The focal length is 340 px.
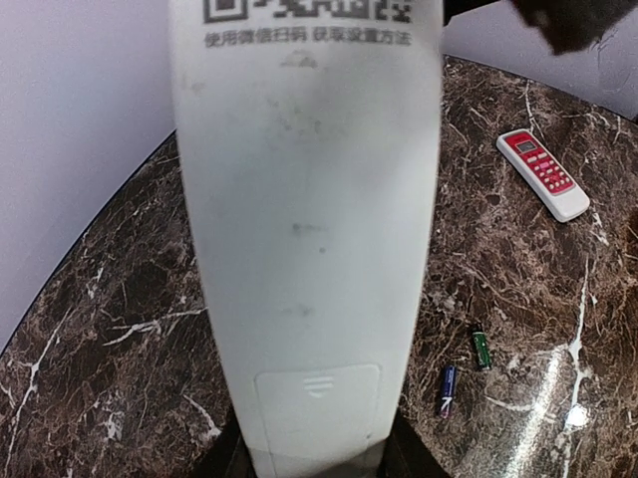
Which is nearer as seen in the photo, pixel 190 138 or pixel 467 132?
pixel 190 138

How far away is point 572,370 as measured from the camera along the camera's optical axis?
22.6 cm

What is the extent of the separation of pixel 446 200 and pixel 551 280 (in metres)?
0.140

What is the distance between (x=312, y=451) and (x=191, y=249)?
32.8 cm

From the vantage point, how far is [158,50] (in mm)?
444

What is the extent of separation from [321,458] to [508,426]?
0.779ft

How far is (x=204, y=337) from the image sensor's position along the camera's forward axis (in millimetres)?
311

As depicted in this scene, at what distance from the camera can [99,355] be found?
0.317 m

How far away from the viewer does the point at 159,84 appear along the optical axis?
18.70 inches

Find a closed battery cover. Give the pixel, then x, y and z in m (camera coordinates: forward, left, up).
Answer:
(316, 396), at (0.063, -0.001, -0.031)

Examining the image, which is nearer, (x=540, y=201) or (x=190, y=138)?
(x=190, y=138)

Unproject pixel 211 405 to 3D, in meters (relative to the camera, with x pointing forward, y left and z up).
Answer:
(0.273, 0.088, -0.148)

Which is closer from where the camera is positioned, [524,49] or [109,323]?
[109,323]

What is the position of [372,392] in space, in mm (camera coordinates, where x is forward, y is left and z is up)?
(64, -13, -31)

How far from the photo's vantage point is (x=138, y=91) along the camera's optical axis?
1.469ft

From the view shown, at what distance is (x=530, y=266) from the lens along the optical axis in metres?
0.287

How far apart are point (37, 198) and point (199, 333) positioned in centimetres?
31.5

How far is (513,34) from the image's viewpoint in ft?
1.471
